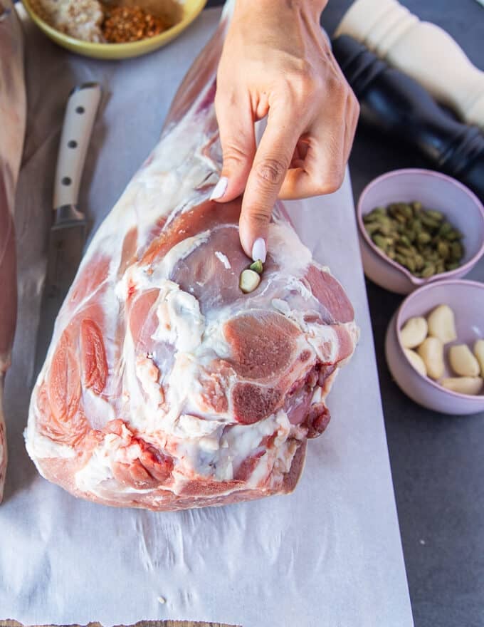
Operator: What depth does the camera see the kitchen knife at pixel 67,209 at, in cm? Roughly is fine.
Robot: 55 centimetres
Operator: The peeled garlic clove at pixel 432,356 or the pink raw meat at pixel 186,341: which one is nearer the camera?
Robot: the pink raw meat
